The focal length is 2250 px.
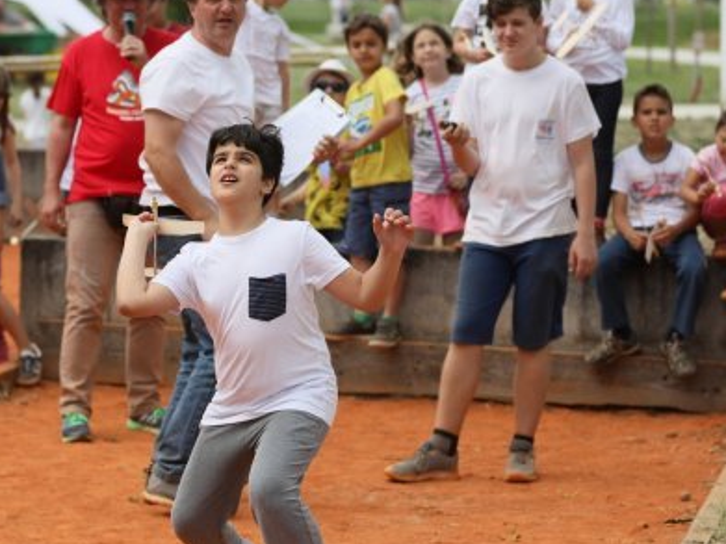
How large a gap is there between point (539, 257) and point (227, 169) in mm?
2612

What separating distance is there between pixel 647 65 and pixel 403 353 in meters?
29.8

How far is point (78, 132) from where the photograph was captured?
33.3ft

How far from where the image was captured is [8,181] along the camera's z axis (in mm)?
12685

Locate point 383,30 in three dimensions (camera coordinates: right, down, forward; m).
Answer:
(0.11, -1.28, 11.99)

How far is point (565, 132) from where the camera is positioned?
369 inches

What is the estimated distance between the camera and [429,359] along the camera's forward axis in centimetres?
1192

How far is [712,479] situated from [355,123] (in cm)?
292

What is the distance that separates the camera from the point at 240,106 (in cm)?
903

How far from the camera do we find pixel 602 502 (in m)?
9.26

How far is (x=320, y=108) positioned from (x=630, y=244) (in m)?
2.63

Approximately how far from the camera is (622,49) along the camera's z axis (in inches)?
470

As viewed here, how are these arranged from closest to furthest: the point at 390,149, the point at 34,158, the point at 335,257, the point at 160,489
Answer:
the point at 335,257, the point at 160,489, the point at 390,149, the point at 34,158

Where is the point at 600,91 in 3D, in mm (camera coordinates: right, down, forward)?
(1253, -951, 11967)

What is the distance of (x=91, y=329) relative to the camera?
10.4m

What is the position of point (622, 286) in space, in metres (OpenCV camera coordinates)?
(1.32, 0.08, 11.56)

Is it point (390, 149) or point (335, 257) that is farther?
point (390, 149)

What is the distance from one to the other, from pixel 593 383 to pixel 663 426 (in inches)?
21.8

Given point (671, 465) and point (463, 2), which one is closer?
point (671, 465)

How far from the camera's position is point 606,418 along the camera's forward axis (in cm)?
1153

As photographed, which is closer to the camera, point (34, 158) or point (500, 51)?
point (500, 51)

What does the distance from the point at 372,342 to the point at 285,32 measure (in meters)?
2.05

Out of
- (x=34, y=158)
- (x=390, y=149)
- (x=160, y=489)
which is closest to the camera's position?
(x=160, y=489)
